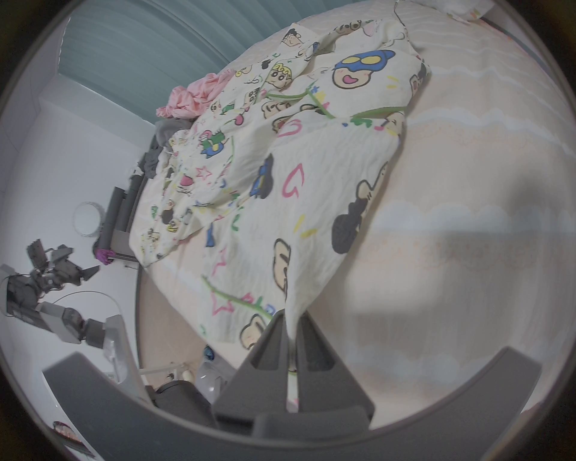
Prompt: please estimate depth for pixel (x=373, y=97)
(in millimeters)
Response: 74

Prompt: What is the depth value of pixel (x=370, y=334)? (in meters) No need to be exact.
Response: 0.06

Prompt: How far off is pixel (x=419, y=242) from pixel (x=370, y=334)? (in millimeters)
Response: 52

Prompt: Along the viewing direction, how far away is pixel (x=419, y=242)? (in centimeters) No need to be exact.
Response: 6

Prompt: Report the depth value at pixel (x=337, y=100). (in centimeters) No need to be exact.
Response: 8

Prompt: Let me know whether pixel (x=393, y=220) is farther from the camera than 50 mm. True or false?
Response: True

